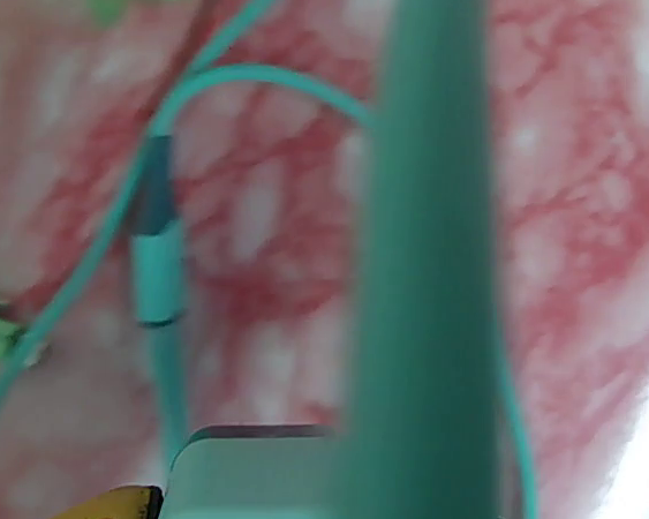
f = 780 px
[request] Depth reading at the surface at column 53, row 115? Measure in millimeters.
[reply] The distance from the camera to the surface at column 53, row 115 is 181 mm.
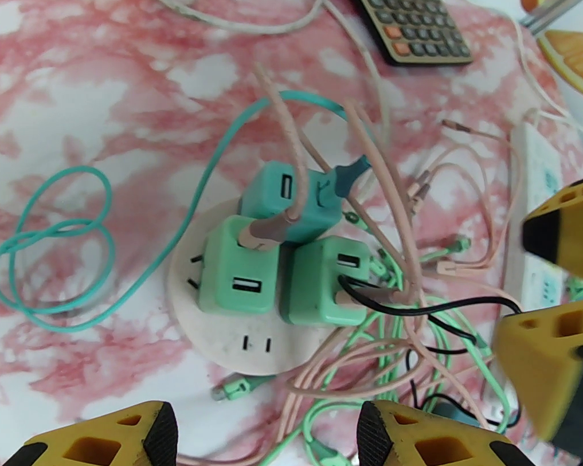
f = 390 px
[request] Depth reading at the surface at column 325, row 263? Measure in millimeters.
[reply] The distance from the camera to the surface at column 325, row 263 is 171 mm.
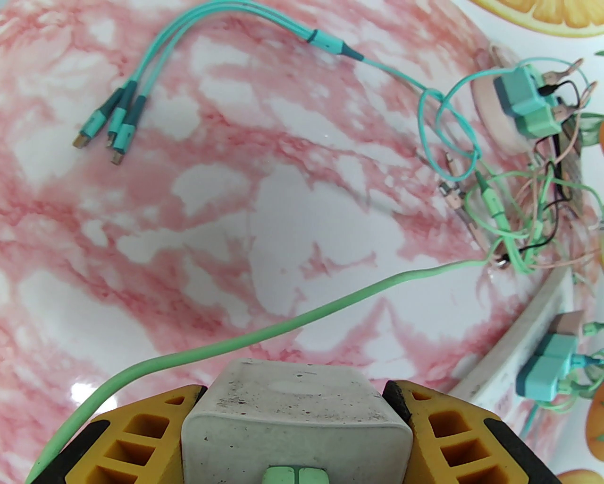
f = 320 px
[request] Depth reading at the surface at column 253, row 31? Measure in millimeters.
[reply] The distance from the camera to the surface at column 253, row 31 is 172 mm.
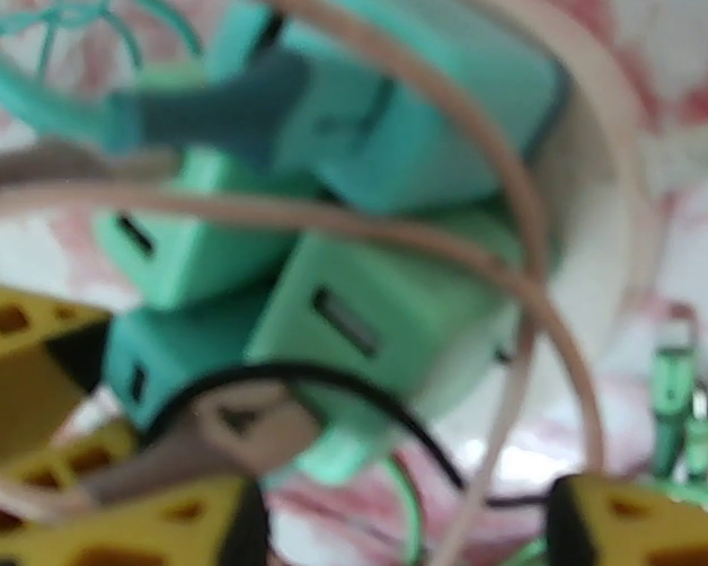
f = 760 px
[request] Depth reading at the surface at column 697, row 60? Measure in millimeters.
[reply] The distance from the camera to the surface at column 697, row 60 is 134 mm.
